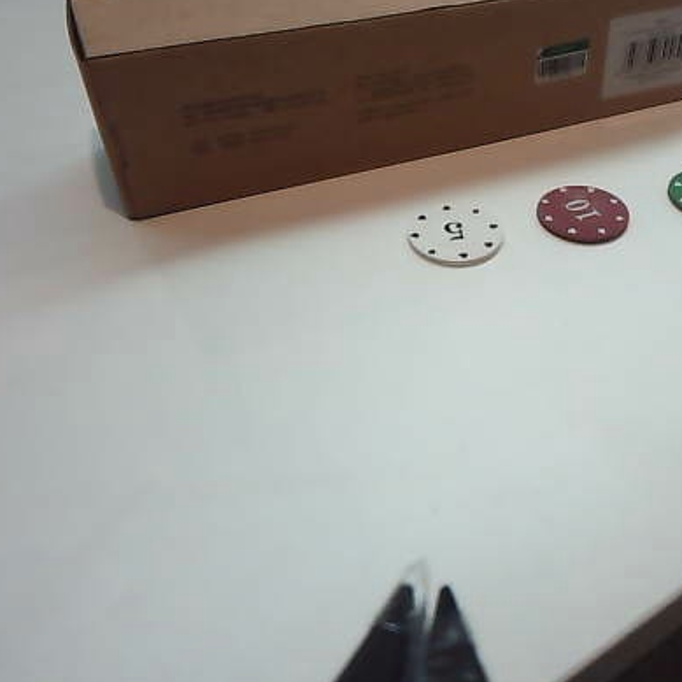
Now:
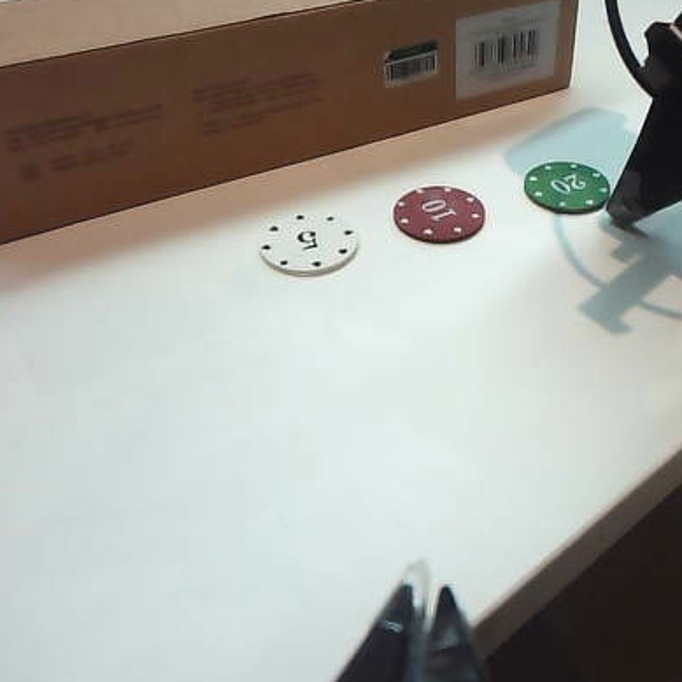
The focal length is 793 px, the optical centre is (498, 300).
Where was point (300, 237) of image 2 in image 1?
[447, 227]
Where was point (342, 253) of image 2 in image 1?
[487, 246]
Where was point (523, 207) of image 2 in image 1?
[667, 213]
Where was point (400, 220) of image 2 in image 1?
[544, 217]
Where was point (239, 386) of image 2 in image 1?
[389, 370]
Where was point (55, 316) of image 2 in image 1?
[217, 287]
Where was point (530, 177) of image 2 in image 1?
[675, 183]
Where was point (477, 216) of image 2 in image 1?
[621, 218]
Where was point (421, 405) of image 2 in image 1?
[566, 406]
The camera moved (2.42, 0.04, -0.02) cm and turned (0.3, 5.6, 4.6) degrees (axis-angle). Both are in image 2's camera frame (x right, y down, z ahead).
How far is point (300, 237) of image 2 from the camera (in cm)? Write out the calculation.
In image 1: (447, 227)
Lens distortion: small
With the camera's turn undone = (447, 227) rotated by (-0.3, -5.6, -4.6) degrees = (363, 238)
Shift in x = 363 - 300 = 63 px
Pixels from centre = 363 - 498 = -135 px
Depth = (focal length * move right - pixels from centre * move ahead) / shift = (793 * 2.42 - (-135) * (-0.02)) / 63 = (1919.06 - 2.7) / 63 = 1916.36 / 63 = 30.4 cm
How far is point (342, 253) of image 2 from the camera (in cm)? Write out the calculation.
In image 1: (487, 246)
Lens distortion: small
With the camera's turn undone = (487, 246) rotated by (-0.3, -5.6, -4.6) degrees = (405, 254)
Shift in x = 405 - 342 = 63 px
Pixels from centre = 405 - 498 = -93 px
Depth = (focal length * move right - pixels from centre * move ahead) / shift = (793 * 2.42 - (-93) * (-0.02)) / 63 = (1919.06 - 1.86) / 63 = 1917.2 / 63 = 30.4 cm
